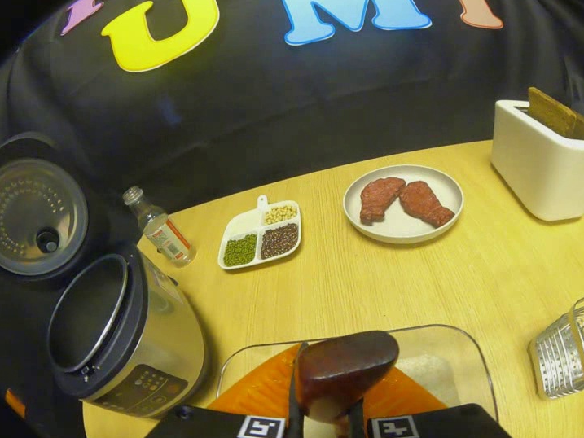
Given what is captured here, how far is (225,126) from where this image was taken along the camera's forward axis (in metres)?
0.609

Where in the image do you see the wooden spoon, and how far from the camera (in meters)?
(348, 361), 0.069 meters

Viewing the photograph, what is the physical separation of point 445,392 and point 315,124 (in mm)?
639

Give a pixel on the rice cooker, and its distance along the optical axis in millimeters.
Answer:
[129,339], 183 millimeters

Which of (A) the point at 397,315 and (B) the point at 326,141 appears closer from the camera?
(A) the point at 397,315

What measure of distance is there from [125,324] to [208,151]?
55.1 centimetres

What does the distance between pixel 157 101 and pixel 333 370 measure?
0.725 m

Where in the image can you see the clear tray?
(446, 363)

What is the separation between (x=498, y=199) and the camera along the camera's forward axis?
34.5 centimetres

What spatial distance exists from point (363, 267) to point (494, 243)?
0.198 meters

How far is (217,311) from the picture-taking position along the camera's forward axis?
0.373 m

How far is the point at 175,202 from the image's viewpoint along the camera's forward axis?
28.65 inches

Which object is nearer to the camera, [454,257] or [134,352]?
[134,352]

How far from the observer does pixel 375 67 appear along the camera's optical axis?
1.648ft

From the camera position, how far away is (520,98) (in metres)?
0.487

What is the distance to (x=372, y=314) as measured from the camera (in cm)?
28.2

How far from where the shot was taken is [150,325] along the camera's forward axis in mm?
213

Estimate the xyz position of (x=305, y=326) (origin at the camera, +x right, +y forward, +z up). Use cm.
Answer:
(1.5, 30.1, -15.2)

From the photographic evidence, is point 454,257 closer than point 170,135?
Yes

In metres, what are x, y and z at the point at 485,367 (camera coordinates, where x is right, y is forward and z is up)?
(0.193, 0.169, -0.170)
